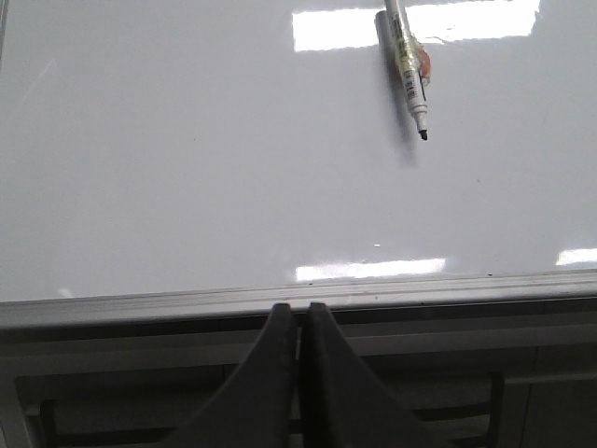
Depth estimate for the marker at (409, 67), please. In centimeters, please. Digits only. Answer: 36
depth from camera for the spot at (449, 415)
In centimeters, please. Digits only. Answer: 41
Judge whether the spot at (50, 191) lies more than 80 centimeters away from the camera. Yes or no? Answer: No
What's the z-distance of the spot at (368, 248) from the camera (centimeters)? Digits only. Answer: 35
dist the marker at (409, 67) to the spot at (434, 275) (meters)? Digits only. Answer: 0.16
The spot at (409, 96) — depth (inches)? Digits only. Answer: 14
